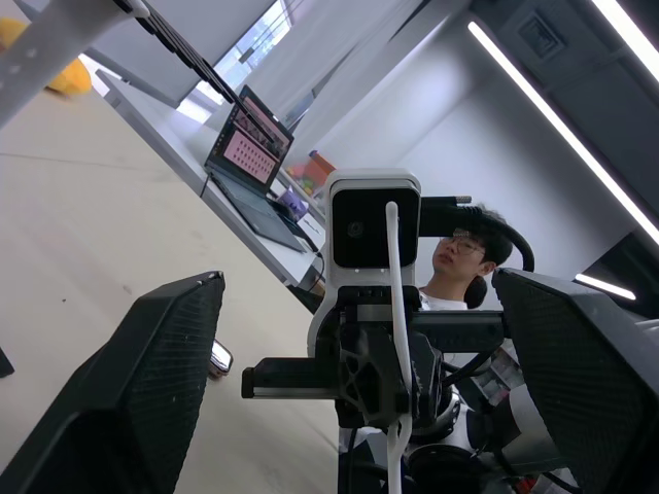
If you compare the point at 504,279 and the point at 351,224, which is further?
the point at 351,224

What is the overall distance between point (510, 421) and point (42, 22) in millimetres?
393

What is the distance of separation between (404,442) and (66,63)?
156mm

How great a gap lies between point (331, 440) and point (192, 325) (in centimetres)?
40.9

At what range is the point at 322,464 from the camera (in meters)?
0.387

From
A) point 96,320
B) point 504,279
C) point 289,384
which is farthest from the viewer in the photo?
point 96,320

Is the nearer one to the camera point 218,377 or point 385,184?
point 385,184

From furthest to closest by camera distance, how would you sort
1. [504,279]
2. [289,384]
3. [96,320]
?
[96,320]
[289,384]
[504,279]

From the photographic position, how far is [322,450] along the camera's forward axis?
40.8cm

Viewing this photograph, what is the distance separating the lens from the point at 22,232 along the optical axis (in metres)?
0.285

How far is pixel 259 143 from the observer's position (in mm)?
1205

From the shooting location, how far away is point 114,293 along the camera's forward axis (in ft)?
1.048

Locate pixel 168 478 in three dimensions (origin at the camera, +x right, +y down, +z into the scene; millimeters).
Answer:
(-28, 41, 70)

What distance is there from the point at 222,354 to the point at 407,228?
0.792 feet

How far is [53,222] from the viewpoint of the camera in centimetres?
32.1

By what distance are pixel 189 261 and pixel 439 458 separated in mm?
336

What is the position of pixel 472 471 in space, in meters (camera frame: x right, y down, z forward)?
(0.118, 0.188, 0.331)

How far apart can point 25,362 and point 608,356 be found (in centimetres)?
26.0

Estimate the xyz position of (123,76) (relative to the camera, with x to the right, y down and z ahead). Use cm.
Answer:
(-57.1, -46.6, 111.1)

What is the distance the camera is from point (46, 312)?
0.820 ft

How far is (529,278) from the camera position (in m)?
0.088

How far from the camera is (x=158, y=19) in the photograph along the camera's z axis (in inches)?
5.58

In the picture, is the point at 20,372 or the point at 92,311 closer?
the point at 20,372
